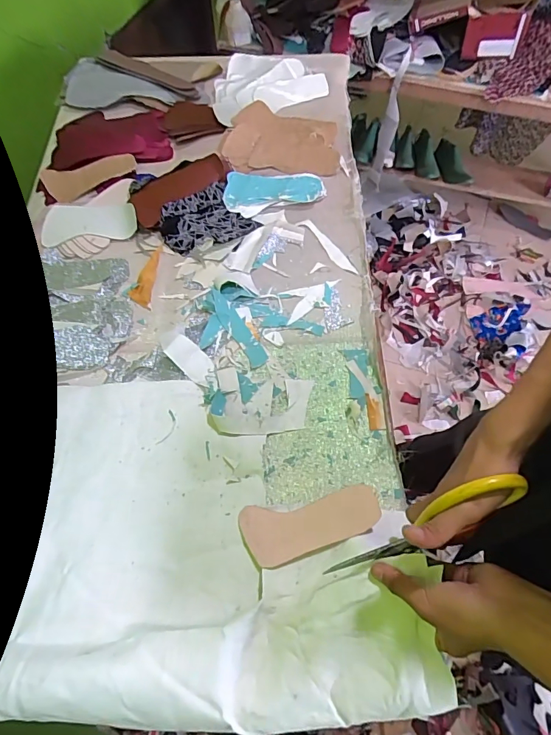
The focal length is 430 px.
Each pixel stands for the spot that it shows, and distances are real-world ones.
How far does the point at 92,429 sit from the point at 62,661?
0.252 metres

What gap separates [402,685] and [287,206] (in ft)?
2.272

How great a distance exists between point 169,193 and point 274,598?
2.089ft

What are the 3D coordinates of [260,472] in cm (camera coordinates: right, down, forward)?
(-1.9, 13.3, 54.9)

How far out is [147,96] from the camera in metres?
0.865

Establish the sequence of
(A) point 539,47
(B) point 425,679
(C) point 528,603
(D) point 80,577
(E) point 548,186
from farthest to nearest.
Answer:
1. (E) point 548,186
2. (A) point 539,47
3. (D) point 80,577
4. (B) point 425,679
5. (C) point 528,603

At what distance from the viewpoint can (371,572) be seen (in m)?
0.436

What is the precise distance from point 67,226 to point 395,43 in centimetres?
100.3

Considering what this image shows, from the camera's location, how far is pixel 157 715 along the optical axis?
0.429 meters

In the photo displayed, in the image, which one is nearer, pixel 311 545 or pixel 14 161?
pixel 311 545

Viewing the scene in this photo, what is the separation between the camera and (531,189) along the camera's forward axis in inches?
60.12

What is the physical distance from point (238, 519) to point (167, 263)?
1.392 feet

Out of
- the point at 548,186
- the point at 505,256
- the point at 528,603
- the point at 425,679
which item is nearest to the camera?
the point at 528,603

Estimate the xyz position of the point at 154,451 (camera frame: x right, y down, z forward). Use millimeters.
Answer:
(-156, 109, 560)

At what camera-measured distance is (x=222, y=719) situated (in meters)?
0.420

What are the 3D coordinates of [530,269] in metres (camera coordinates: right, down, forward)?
(0.995, -0.383, 1.687)

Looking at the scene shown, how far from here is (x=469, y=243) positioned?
5.650 ft

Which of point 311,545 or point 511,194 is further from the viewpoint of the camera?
point 511,194

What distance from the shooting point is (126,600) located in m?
0.479

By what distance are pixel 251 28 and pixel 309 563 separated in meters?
1.336

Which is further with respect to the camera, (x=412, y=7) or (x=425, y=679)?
(x=412, y=7)

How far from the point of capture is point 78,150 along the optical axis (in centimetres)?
78.7

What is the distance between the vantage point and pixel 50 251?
0.702 metres
